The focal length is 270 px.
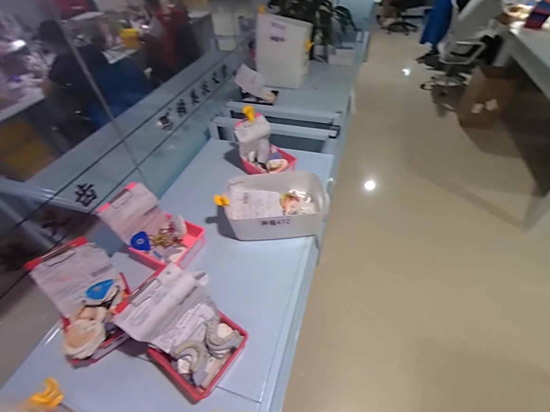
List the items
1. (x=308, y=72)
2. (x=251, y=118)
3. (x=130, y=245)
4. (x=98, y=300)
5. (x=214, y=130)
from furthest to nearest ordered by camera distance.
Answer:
(x=308, y=72) > (x=214, y=130) > (x=251, y=118) > (x=130, y=245) > (x=98, y=300)

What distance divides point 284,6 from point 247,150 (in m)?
1.606

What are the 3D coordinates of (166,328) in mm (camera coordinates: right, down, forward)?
(-238, 268, 584)

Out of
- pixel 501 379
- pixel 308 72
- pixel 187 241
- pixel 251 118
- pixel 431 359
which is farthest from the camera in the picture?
pixel 431 359

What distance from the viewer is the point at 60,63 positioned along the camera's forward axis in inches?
80.18

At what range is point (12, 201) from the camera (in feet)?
3.619

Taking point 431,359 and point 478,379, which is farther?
point 431,359

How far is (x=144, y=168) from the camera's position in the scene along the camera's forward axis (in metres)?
1.330

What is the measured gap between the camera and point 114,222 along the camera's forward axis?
751 mm

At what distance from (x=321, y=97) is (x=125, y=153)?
3.834 ft

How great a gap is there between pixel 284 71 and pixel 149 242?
1.296 metres

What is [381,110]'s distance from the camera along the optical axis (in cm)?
249.0

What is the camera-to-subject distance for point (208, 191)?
112.8 cm

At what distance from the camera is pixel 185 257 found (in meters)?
0.789

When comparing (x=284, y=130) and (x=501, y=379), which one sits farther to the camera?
(x=501, y=379)

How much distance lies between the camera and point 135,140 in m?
0.910

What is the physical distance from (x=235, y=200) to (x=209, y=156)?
0.420m

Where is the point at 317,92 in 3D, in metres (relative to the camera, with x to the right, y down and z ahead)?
(0.259, -0.692, 1.619)

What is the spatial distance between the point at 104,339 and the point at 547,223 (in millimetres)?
2848

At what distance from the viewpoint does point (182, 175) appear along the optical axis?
114.5 cm

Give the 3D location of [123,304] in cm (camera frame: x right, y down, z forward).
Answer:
(-30.6, 20.0, 53.9)

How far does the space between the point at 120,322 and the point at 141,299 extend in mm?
53

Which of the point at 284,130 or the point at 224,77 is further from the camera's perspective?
the point at 224,77
